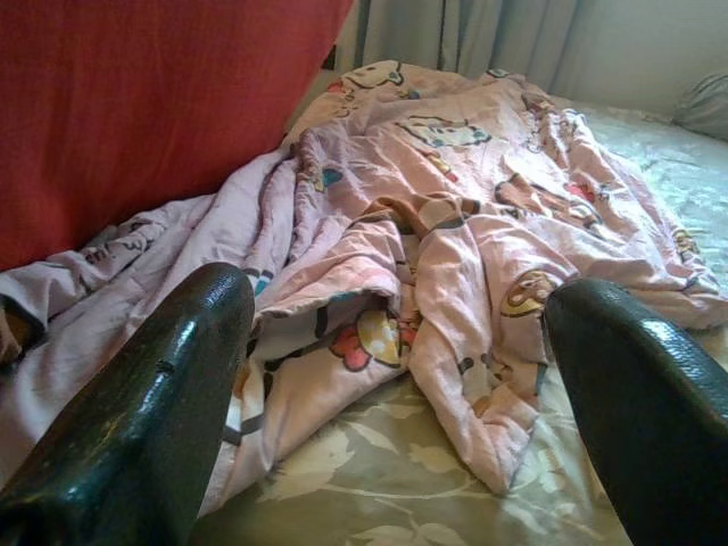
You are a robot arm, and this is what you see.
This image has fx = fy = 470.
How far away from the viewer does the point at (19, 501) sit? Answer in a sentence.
Measured from the camera, the point at (19, 501) is 49 mm away.
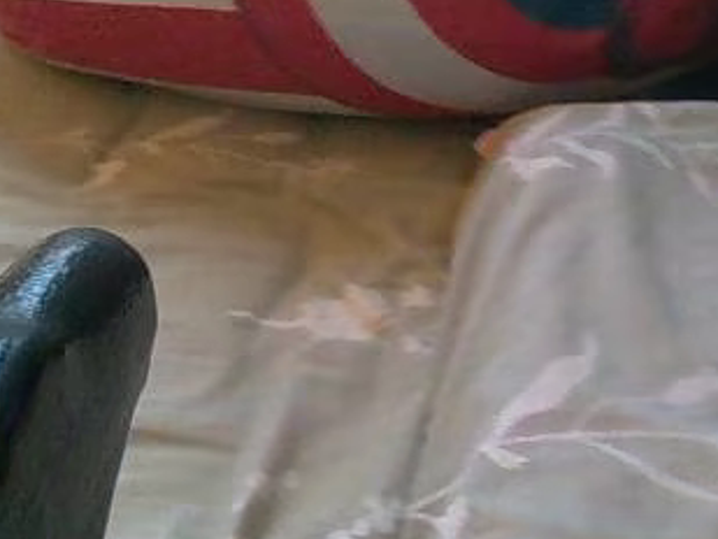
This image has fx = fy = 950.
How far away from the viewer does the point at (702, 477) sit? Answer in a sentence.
Measured from the camera, the point at (702, 477) is 365 mm away.
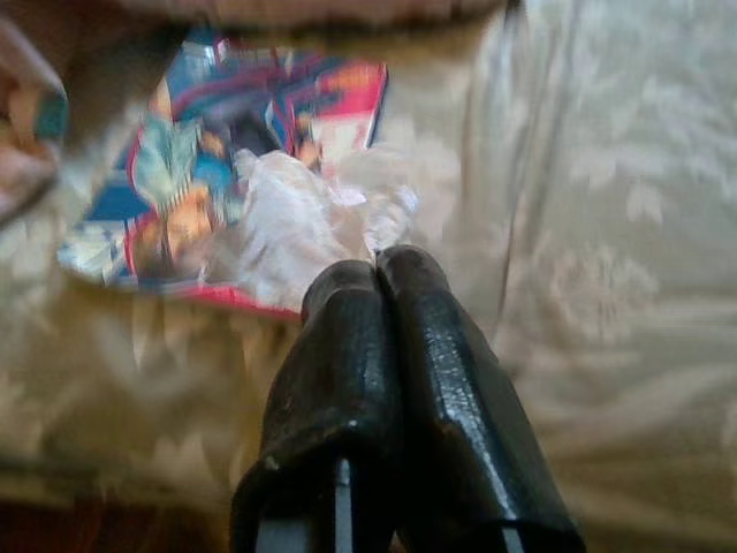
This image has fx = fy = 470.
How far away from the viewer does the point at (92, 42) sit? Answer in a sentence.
Measured from the camera, the point at (92, 42) is 316 mm away.
